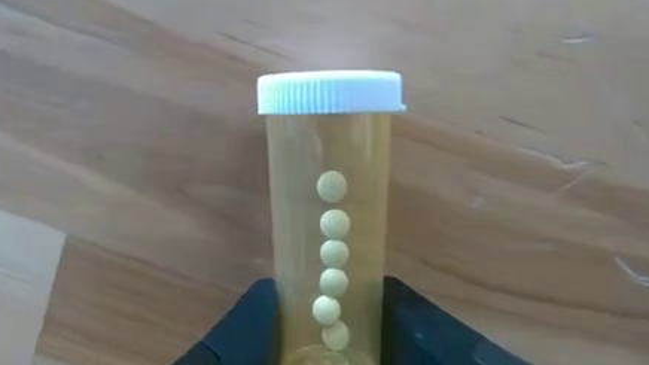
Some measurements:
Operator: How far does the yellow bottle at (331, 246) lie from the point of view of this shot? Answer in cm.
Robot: about 8.8 cm
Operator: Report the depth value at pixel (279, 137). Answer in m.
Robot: about 0.089 m
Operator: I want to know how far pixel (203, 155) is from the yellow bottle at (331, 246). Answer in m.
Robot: about 0.037 m
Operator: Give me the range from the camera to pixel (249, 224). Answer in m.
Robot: about 0.106 m
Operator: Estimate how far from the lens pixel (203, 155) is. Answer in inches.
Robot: about 4.1 in
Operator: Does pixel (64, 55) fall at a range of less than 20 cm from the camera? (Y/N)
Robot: Y
